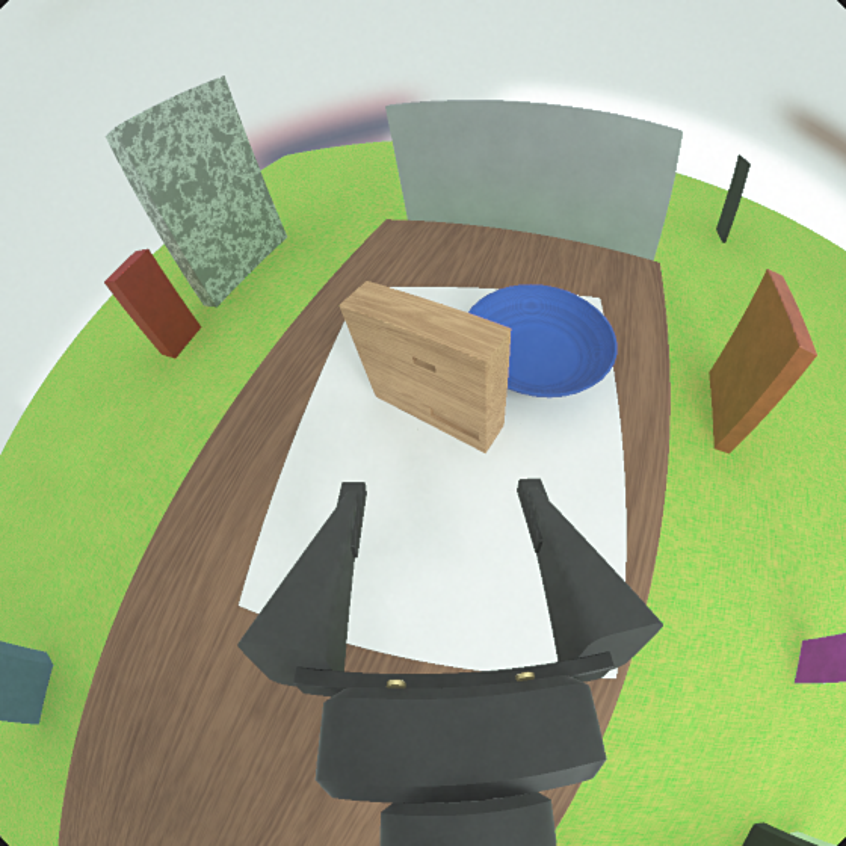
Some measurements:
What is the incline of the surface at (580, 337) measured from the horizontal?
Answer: around 30°
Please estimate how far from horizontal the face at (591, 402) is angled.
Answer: around 0°
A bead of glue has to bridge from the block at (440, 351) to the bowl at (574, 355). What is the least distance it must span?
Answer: around 19 mm
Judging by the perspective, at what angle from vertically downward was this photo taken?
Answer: around 33°
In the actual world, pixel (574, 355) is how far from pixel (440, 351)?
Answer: around 214 mm
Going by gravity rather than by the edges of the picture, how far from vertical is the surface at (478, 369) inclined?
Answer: around 0°
